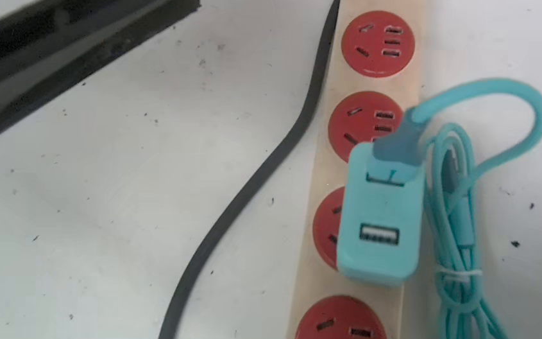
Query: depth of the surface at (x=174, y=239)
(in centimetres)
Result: 23.5 centimetres
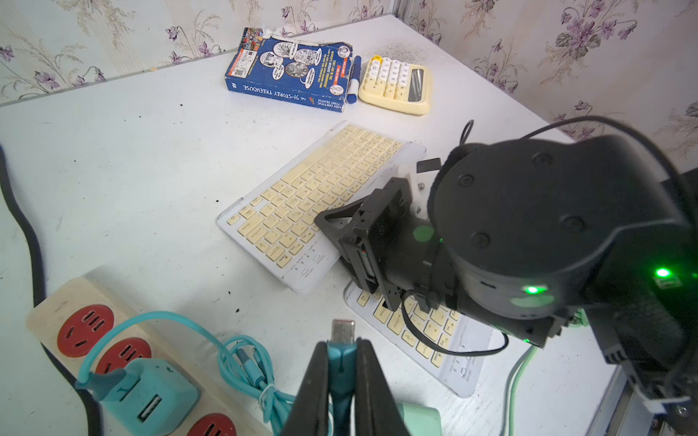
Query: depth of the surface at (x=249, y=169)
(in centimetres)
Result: 33.5 centimetres
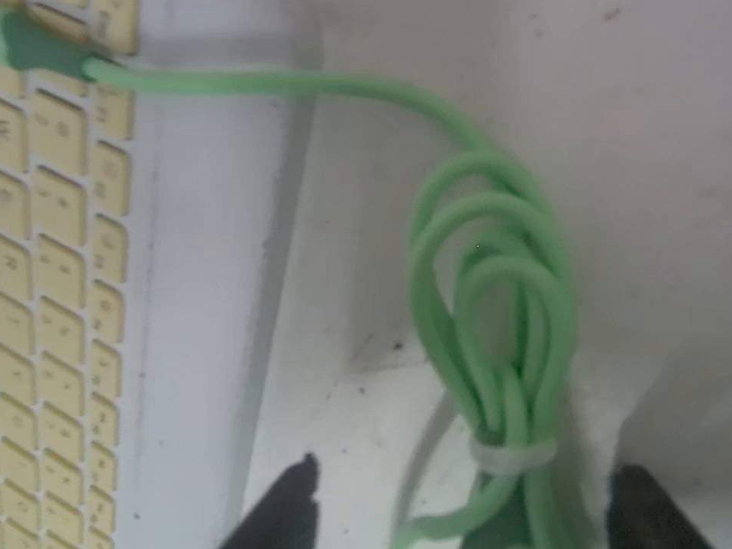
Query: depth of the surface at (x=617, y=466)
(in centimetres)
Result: 10.1 centimetres
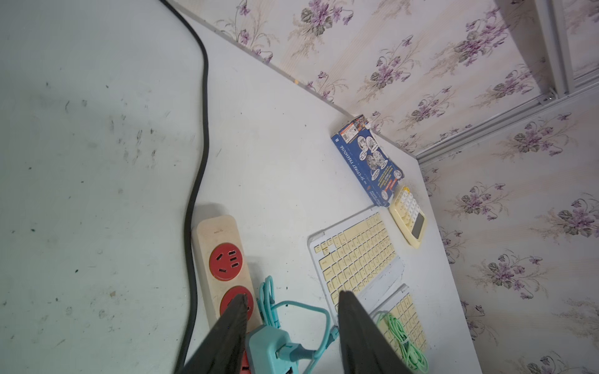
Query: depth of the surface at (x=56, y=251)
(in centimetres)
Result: 18.0 centimetres
